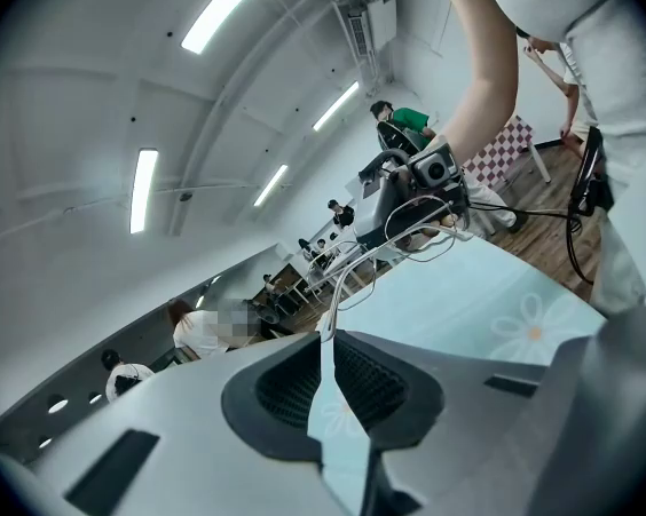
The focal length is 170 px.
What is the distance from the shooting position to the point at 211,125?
194.9 cm

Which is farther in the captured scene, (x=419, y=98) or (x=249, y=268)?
(x=249, y=268)

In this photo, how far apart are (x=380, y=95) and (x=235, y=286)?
7024 millimetres

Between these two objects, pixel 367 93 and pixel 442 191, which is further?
pixel 367 93

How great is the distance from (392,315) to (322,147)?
4771 millimetres

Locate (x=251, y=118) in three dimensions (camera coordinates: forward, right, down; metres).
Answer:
(2.339, -1.241, -2.393)

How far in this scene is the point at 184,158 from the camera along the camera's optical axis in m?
2.057

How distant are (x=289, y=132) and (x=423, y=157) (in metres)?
4.160

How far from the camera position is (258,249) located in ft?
14.910

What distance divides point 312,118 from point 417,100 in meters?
2.759

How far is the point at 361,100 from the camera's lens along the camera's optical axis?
3.329 metres

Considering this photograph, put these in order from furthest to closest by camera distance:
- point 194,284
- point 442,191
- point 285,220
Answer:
1. point 285,220
2. point 194,284
3. point 442,191

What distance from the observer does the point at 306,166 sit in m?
4.369

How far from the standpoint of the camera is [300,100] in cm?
264.0

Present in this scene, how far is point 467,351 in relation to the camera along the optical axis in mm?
228

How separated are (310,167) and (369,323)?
4675mm

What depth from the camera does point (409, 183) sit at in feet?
0.581

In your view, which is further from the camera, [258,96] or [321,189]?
[321,189]

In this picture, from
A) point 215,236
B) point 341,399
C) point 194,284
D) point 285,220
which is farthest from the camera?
point 285,220

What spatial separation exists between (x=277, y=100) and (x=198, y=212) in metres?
2.718

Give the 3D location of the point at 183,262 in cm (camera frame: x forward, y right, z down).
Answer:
(283.2, -268.5, 11.5)

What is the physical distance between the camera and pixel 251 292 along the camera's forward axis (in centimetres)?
532.2

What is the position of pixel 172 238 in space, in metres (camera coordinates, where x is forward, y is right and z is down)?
(2.837, -3.033, -0.360)
